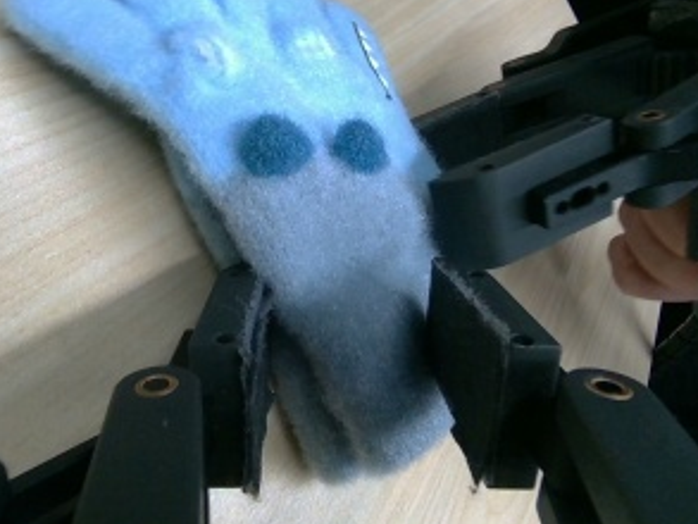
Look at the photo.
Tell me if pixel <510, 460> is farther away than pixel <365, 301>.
No.
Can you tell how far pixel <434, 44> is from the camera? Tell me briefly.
Roughly 202 mm from the viewpoint.
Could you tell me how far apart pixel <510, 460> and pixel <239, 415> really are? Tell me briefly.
~38 mm
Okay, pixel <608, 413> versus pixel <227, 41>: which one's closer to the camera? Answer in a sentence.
It looks like pixel <608, 413> is nearer.
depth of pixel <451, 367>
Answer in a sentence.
It's about 88 mm away.
